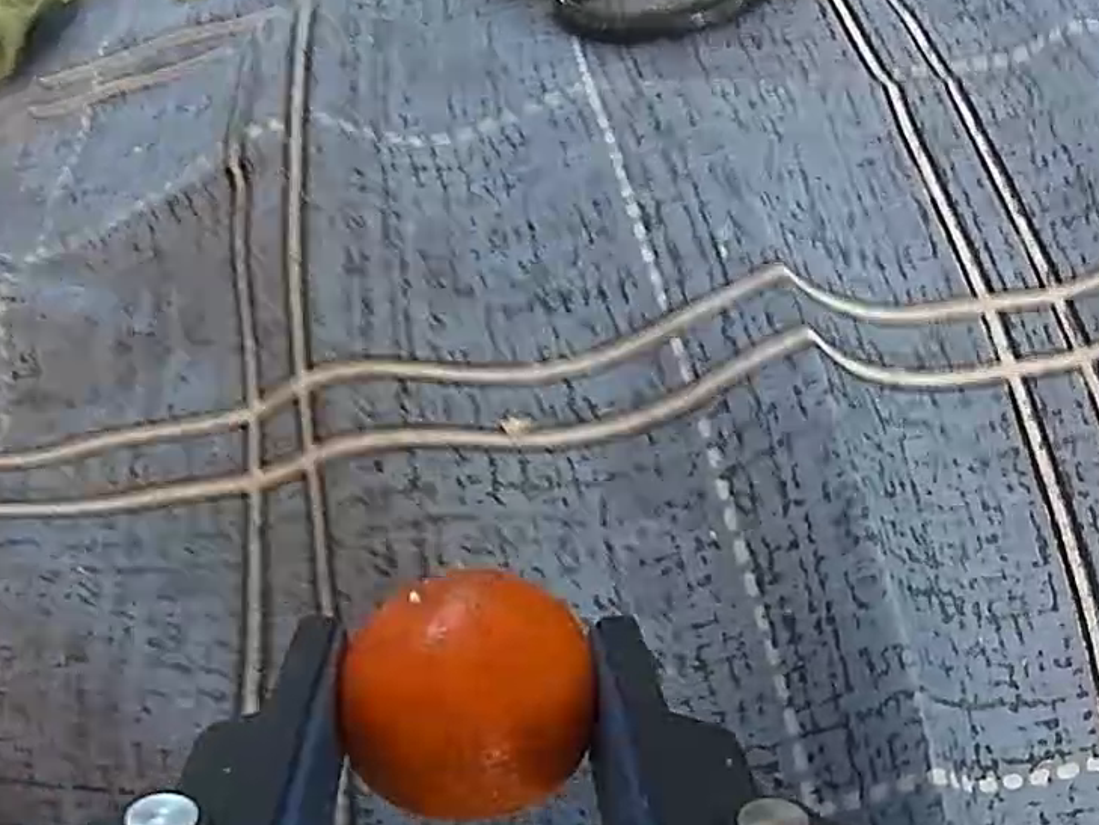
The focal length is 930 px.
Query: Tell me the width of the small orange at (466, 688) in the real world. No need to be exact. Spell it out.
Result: three centimetres
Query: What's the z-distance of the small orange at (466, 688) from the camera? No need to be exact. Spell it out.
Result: ten centimetres
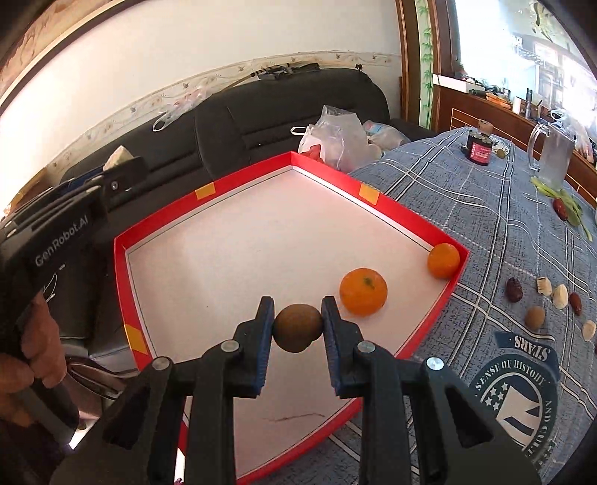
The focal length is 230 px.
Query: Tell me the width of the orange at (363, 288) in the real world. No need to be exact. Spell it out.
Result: three centimetres
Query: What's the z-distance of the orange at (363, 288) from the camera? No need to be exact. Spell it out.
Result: fifteen centimetres
